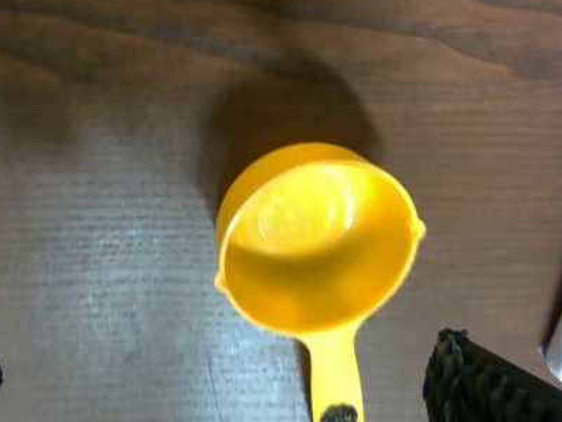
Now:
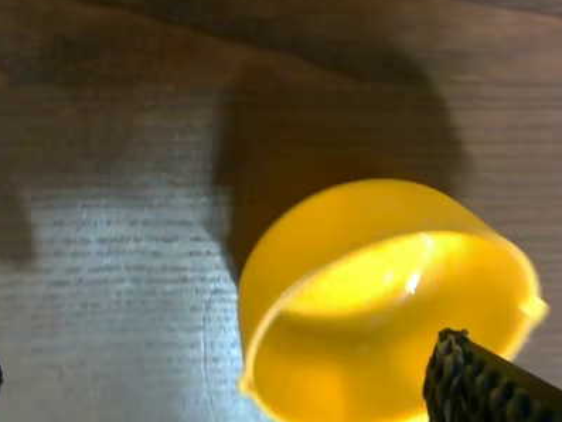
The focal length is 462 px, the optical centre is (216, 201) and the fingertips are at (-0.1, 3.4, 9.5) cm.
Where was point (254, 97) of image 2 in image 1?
[225, 92]
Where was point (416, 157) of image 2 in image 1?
[343, 135]
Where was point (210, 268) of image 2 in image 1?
[198, 218]
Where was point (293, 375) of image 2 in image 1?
[259, 293]
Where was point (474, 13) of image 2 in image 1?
[371, 36]
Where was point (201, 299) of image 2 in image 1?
[191, 243]
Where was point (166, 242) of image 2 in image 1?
[166, 197]
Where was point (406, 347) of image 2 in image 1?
[344, 275]
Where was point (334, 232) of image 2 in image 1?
[274, 170]
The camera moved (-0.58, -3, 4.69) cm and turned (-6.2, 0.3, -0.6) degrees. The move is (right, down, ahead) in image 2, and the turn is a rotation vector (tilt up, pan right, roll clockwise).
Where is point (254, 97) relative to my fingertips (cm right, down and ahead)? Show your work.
In image 1: (225, 92)
Lens distortion: small
Without the rotation = (225, 92) rotated by (6.2, -0.3, 0.6) degrees = (224, 38)
Shift in y = 38 - 97 = -59 px
Pixels from centre = 38 - 201 = -163 px
Depth = (focal length * move down - pixels from centre * move ahead) / shift = (462 * (-3) - (-163) * 4.69) / (-59) = (-1386 - (-764.47)) / (-59) = -621.53 / (-59) = 10.5 cm
Right of the camera = (x - centre x) * depth / focal length = (254 - 216) * 10.5 / 462 = 0.9 cm
Down from the camera = (y - centre y) * depth / focal length = (97 - 201) * 10.5 / 462 = -2.4 cm
Offset = (right, down, depth) - fingertips = (0.9, -2.4, 10.5) - (-0.1, 3.4, 9.5) = (1.0, -5.8, 1.0) cm
Would closing now pinch that exact spot? no
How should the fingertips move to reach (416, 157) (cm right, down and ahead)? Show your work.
In image 1: (343, 135)
Lens distortion: small
Without the rotation = (343, 135) rotated by (6.2, -0.3, 0.6) degrees = (344, 84)
Shift in y = 84 - 157 = -73 px
Pixels from centre = 84 - 201 = -117 px
Depth = (focal length * move down - pixels from centre * move ahead) / shift = (462 * (-3) - (-117) * 4.69) / (-73) = (-1386 - (-548.73)) / (-73) = -837.27 / (-73) = 11.5 cm
Right of the camera = (x - centre x) * depth / focal length = (416 - 216) * 11.5 / 462 = 5.0 cm
Down from the camera = (y - centre y) * depth / focal length = (157 - 201) * 11.5 / 462 = -1.1 cm
Offset = (right, down, depth) - fingertips = (5.0, -1.1, 11.5) - (-0.1, 3.4, 9.5) = (5.1, -4.5, 2.0) cm
Would closing now pinch that exact spot? no
